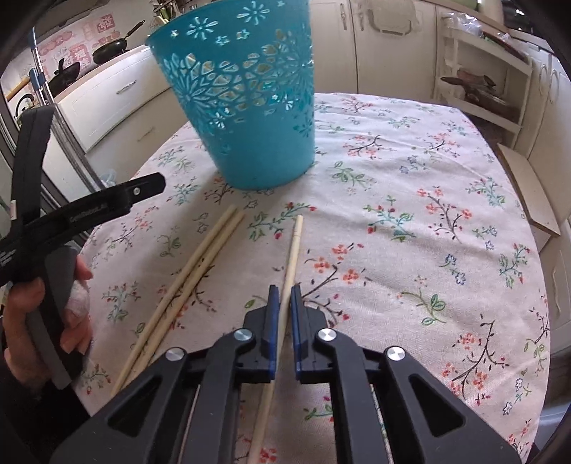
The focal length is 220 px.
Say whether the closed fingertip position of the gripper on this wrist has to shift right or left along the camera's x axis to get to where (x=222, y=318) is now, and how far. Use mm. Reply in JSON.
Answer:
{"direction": "left", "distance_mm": 40}

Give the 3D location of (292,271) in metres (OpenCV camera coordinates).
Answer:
(0.005, 0.020, 0.139)

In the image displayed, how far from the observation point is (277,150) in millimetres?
160

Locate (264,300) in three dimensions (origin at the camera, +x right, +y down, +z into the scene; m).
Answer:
(-0.013, 0.038, 0.132)

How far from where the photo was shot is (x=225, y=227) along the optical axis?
0.565 feet

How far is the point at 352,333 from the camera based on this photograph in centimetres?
10.9

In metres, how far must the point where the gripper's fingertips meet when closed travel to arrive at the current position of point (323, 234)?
0.053

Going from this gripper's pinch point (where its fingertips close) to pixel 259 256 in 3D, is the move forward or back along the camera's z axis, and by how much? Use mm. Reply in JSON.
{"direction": "forward", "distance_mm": 22}

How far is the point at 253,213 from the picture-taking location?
6.93 inches

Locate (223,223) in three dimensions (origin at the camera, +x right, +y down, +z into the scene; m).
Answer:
(-0.050, -0.013, 0.172)

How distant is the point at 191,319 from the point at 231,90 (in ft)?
0.492

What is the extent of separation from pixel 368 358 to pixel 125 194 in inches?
5.86

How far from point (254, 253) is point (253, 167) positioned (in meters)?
0.071

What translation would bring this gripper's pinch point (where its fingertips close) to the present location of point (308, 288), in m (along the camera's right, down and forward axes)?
(0.013, -0.006, 0.001)

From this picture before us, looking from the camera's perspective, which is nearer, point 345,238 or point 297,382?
point 297,382

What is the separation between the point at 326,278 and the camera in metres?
0.133

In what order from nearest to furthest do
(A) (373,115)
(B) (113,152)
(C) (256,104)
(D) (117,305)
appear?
(C) (256,104)
(D) (117,305)
(A) (373,115)
(B) (113,152)

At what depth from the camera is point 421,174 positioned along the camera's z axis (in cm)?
16.9

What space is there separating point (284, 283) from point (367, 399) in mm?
93

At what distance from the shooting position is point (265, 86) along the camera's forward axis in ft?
0.372

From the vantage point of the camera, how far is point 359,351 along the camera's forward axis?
0.068m

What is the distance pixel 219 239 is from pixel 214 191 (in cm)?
6.5

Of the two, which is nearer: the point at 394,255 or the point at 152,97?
the point at 394,255

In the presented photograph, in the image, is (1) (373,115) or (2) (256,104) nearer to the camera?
(2) (256,104)

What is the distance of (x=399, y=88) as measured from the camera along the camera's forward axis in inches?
28.49

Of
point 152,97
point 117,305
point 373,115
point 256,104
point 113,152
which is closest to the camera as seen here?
point 256,104

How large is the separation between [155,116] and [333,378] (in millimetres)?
1477
